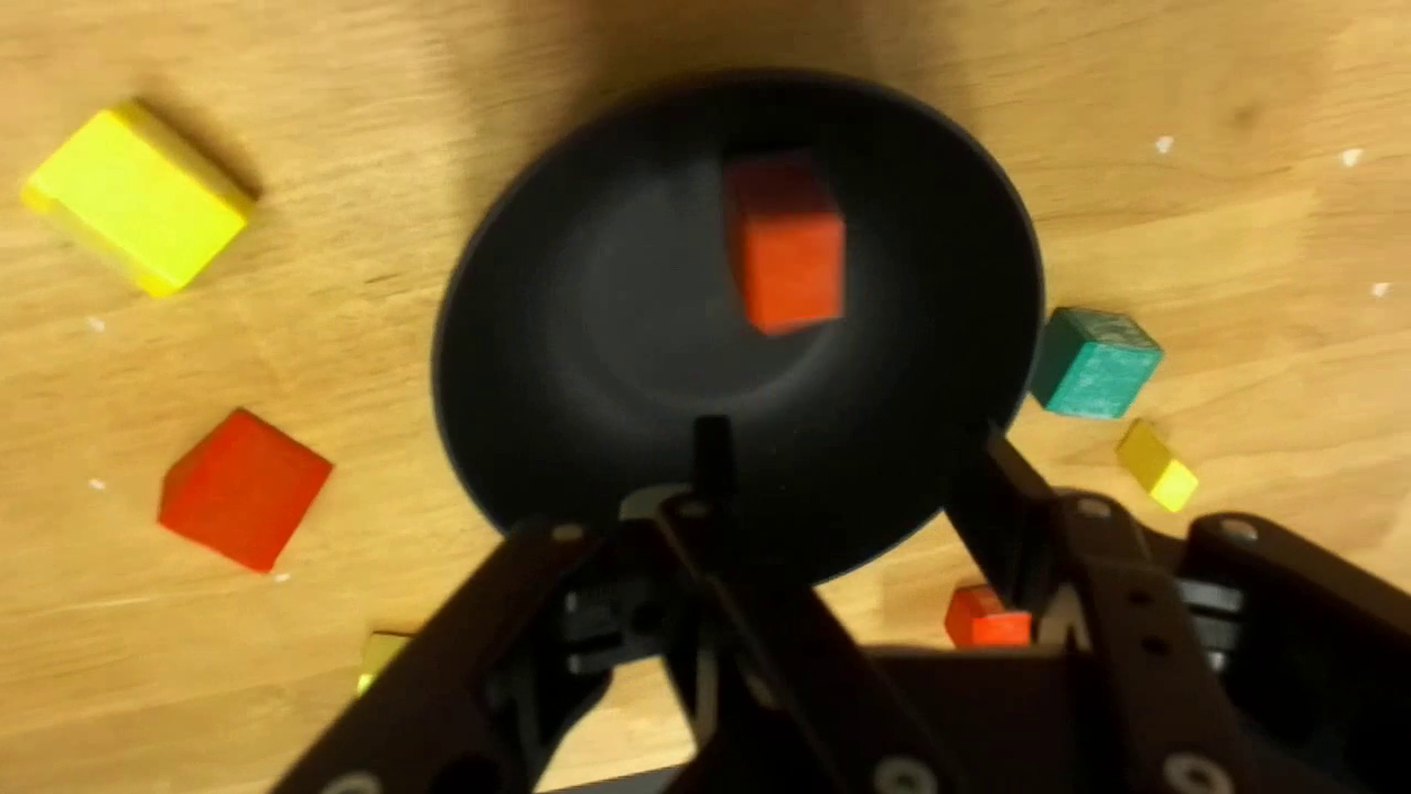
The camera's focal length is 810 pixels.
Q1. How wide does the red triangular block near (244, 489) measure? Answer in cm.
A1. 4.5 centimeters

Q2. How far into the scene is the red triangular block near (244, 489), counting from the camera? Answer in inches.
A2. 11.1 inches

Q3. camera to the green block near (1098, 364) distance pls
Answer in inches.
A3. 11.5 inches

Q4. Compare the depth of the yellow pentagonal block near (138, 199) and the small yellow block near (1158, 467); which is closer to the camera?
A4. the yellow pentagonal block

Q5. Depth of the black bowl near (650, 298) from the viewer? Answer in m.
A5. 0.279 meters

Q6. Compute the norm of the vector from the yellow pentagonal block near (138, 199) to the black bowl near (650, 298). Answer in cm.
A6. 14.6 centimeters

